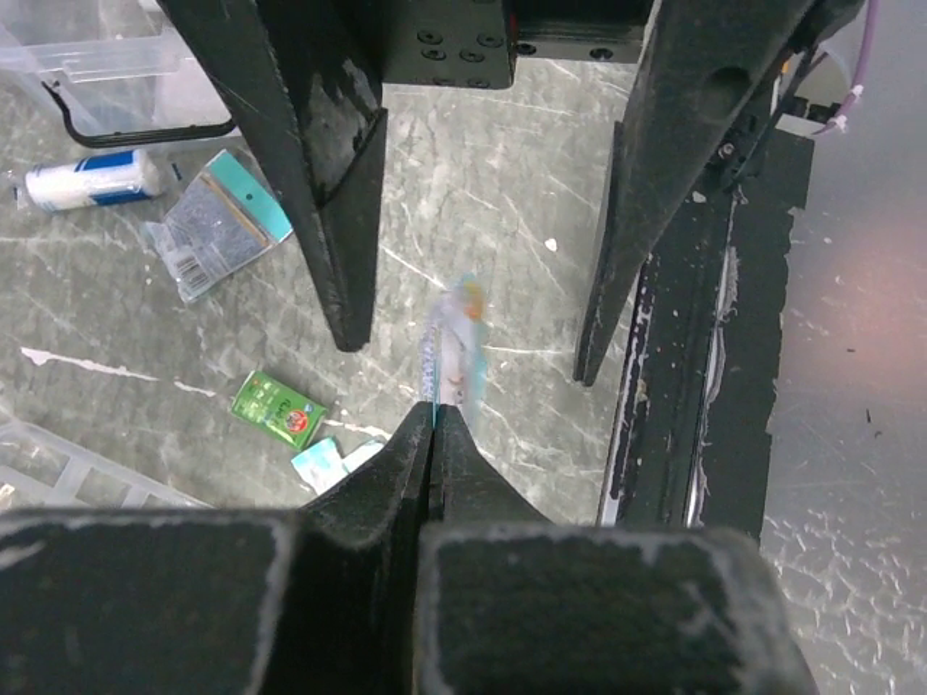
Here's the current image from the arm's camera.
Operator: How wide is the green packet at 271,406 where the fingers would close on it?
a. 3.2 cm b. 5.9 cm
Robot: a
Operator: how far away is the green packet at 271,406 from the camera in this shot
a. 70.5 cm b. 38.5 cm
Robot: b
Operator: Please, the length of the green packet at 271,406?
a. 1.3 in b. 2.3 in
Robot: b
